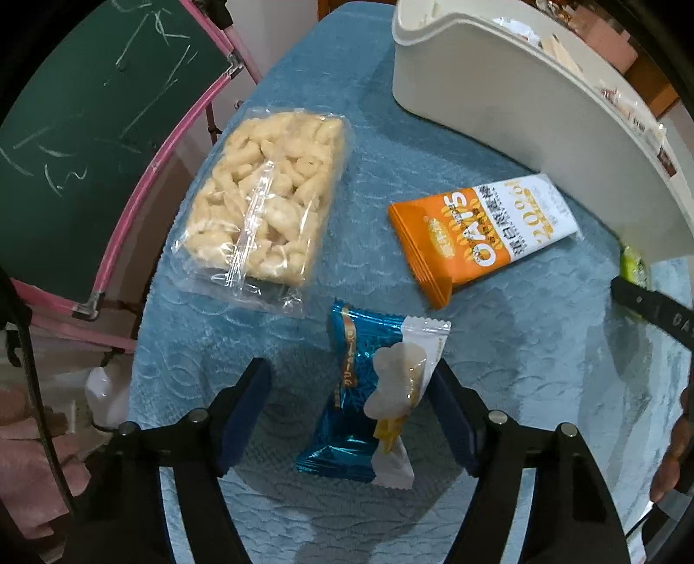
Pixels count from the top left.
Prompt: Which one is more distant from the lens: the blue tablecloth @ (390, 143) or pixel (372, 453)?
Response: The blue tablecloth @ (390, 143).

Prompt: i need the depth for pixel (535, 305)
Roughly is fine.
Response: About 0.12m.

Prompt: What's the depth to pixel (186, 285)? Roughly is fine.
Response: About 0.12m.

Prompt: From the blue tablecloth @ (390, 143), how far is pixel (460, 315)? Roughly is fine.
Response: About 0.10m.

Prompt: More than 0.2m between the camera and pixel (292, 119)? True or false?
Response: False.

Prompt: For this image, determine the depth of pixel (135, 407). Roughly is fine.
Response: About 0.11m.

Prompt: Give the 3D distance separating pixel (193, 211) and pixel (372, 453). Roughly is fine.
Response: About 0.13m.

